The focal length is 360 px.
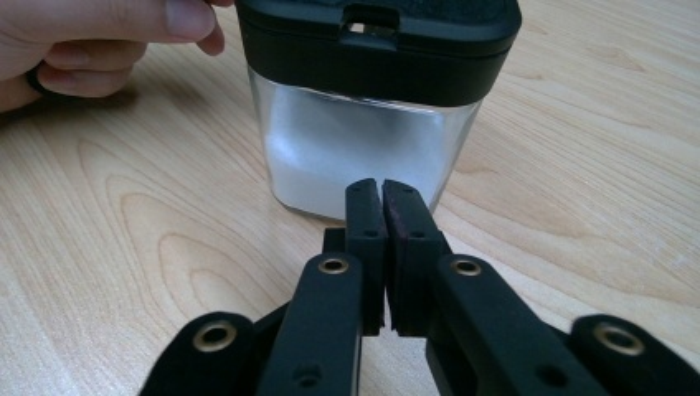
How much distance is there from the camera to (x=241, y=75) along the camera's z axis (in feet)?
0.688

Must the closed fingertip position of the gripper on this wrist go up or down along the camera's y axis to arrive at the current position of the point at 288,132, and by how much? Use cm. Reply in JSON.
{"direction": "up", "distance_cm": 2.7}

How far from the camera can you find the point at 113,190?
0.505 ft

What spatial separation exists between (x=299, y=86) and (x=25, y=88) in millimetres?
152

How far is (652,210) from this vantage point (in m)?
0.165

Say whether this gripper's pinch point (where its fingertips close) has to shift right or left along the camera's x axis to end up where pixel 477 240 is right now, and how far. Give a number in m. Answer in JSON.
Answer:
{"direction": "right", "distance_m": 0.045}

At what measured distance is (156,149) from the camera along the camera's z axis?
0.557ft

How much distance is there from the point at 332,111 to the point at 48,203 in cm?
13.1

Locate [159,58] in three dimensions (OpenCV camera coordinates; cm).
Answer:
(-11.4, -8.4, 21.5)

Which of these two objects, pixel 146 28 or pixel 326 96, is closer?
pixel 326 96

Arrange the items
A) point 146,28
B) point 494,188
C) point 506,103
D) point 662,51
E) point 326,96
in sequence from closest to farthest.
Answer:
point 326,96
point 146,28
point 494,188
point 506,103
point 662,51

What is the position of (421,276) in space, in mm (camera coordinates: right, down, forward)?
(16, 17, 77)

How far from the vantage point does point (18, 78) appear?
0.512ft

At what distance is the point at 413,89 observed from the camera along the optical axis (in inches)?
3.64

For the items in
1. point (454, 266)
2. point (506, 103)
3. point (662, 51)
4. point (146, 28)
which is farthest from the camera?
point (662, 51)

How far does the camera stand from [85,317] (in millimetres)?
121

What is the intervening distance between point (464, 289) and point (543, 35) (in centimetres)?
26.6

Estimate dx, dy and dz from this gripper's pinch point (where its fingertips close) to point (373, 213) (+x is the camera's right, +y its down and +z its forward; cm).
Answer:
(-0.3, -0.3, -2.5)

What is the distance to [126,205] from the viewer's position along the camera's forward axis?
15.0 cm

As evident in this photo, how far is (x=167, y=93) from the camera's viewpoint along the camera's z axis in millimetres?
195

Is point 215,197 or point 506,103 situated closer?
point 215,197

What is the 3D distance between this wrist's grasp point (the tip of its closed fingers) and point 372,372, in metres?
0.050

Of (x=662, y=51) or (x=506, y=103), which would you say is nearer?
(x=506, y=103)

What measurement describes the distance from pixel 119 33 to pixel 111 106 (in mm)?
65

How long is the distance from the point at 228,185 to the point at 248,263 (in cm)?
4.1

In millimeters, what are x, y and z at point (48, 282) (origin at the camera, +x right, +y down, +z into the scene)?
(-108, 31, 128)

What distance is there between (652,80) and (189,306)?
298 millimetres
